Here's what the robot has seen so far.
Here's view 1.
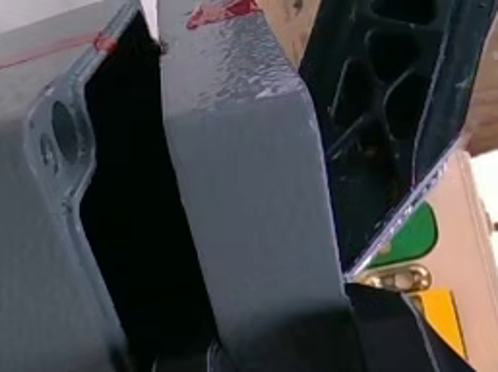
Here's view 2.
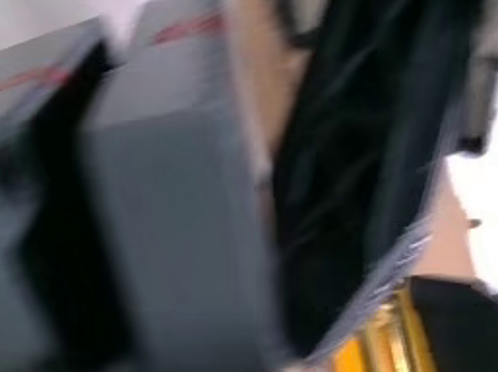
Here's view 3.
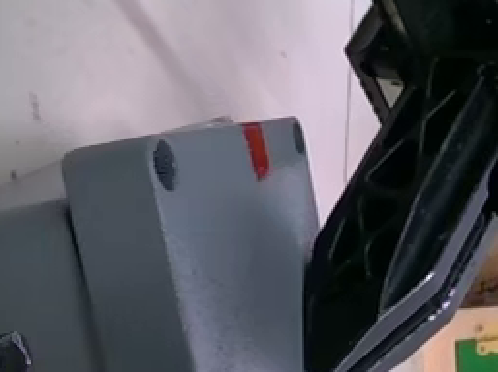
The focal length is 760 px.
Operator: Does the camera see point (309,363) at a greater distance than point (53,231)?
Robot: yes
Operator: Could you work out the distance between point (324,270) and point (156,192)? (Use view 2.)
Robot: around 0.046 metres
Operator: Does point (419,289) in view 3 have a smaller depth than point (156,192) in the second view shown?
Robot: no
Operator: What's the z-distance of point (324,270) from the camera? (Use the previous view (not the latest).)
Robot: around 0.118 metres
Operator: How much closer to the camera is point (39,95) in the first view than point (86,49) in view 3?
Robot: 0.104 metres
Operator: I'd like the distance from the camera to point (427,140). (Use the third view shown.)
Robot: around 0.146 metres
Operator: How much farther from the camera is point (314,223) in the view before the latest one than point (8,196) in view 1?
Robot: 0.037 metres
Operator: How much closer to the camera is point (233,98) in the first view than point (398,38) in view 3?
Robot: 0.076 metres
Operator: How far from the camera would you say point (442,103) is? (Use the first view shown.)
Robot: around 0.117 metres
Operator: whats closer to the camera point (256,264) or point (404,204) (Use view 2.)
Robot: point (256,264)
